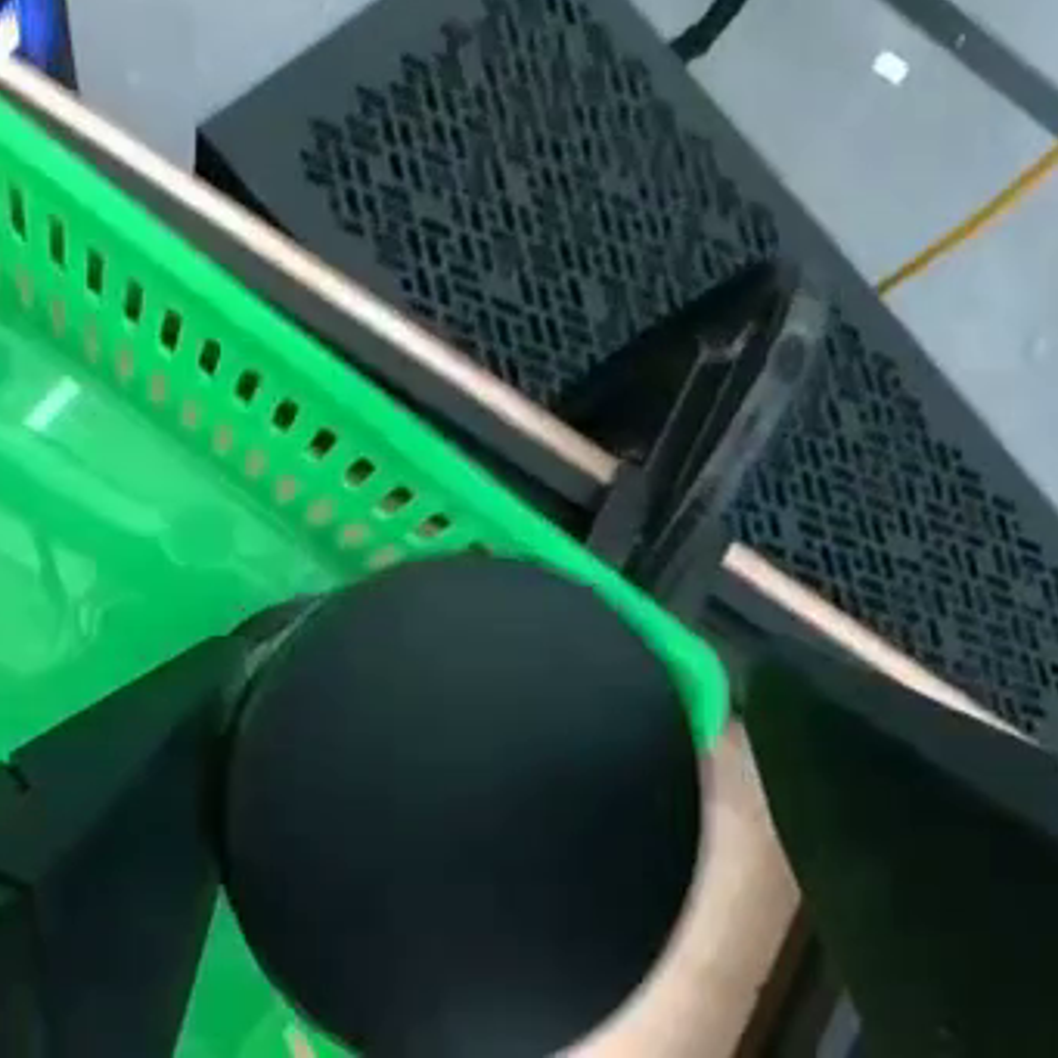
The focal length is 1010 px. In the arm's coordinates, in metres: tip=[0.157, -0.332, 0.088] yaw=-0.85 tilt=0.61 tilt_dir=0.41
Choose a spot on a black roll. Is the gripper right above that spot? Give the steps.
Black roll: at (457, 761)
Where the gripper would land: (489, 674)
Error right in the image ~ -0.010 m
Error up in the image ~ -0.008 m
Image right, in the arm's axes = (cos(yaw), sin(yaw)) = (cos(-0.85), sin(-0.85)) = (0.660, -0.751)
Image up, in the arm's axes = (-sin(yaw), cos(yaw)) = (0.751, 0.660)
Move = error right * image right + error up * image up = -0.010 * (0.660, -0.751) + (-0.008) * (0.751, 0.660) = (-0.013, 0.002) m
Goal = tip + move = (0.157, -0.332) + (-0.013, 0.002) = (0.144, -0.330) m
Length of the move = sqrt((-0.013)**2 + 0.002**2) = 0.013 m
Lined up (within 0.02 m)? 0.013 < 0.02, so yes
